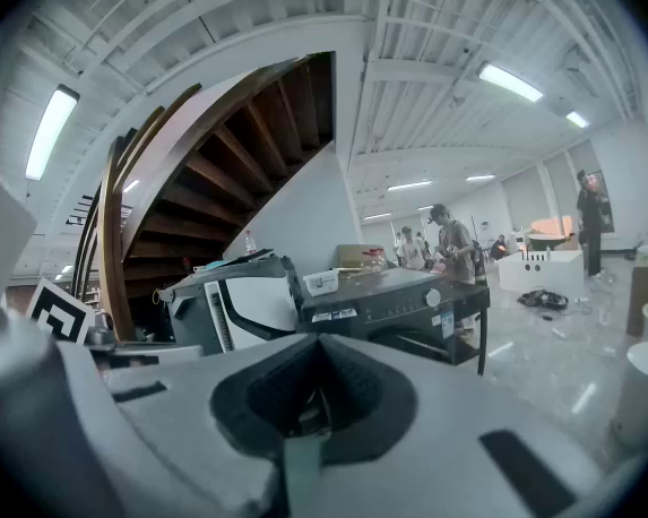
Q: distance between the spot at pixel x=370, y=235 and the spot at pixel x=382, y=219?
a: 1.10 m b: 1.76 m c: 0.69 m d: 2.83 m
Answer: c: 0.69 m
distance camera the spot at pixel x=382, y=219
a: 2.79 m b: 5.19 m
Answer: b: 5.19 m
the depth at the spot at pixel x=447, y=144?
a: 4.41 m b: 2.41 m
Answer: b: 2.41 m
